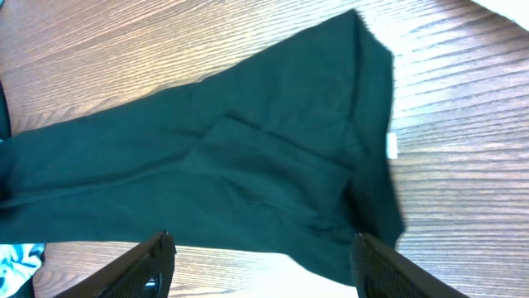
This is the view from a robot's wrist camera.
Operator: I need to know whether the cloth at [235, 161] is less than 0.4 m from the hand's fingertips.
[A] No
[B] Yes
Robot: [B] Yes
